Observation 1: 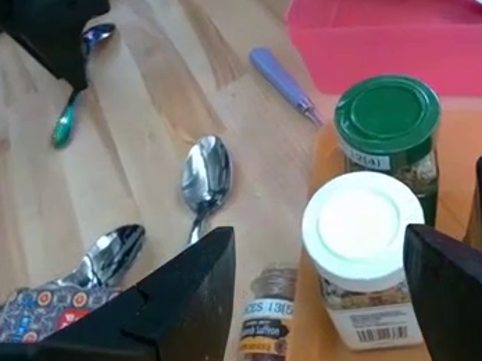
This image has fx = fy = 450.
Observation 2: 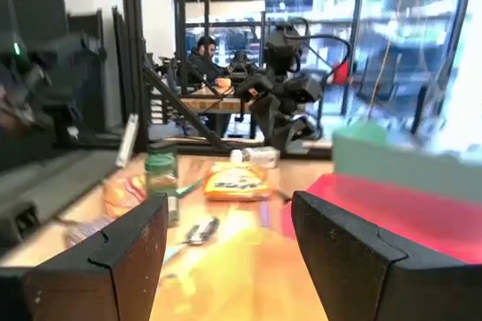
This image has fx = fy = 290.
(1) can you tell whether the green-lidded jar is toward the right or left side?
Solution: left
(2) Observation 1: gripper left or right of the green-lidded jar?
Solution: left
